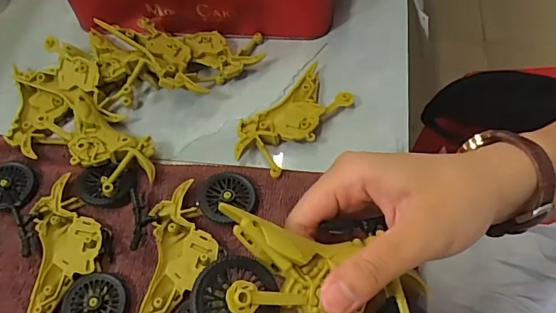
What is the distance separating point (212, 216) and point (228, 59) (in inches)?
5.57

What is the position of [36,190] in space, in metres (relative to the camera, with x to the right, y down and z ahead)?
(-0.169, 0.024, 0.327)

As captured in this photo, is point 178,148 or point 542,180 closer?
point 542,180

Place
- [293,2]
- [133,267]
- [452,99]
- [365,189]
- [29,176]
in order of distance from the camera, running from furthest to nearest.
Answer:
1. [452,99]
2. [293,2]
3. [29,176]
4. [133,267]
5. [365,189]

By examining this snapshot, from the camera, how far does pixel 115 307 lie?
0.279 meters

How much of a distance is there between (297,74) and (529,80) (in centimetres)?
43.7

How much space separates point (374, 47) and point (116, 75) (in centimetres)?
21.4

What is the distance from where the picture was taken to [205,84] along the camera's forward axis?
1.236ft

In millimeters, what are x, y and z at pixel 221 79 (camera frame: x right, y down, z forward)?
(-45, -62, 377)

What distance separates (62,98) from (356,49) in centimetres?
24.3

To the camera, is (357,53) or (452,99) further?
(452,99)

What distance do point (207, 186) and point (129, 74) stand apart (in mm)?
127

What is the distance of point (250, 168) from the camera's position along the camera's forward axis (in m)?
0.339

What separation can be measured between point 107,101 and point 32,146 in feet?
0.206

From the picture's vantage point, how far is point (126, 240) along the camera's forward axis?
30.9cm

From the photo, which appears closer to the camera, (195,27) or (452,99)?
(195,27)

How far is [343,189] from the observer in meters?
0.224

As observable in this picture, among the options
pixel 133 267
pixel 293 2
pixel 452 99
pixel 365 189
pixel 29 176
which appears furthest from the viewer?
pixel 452 99

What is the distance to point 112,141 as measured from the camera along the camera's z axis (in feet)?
1.085

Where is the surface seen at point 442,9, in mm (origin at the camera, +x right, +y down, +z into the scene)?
(495, -441, 1414)

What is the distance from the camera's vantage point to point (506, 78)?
67.2 centimetres

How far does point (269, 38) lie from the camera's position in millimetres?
405

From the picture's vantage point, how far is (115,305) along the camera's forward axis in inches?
11.02
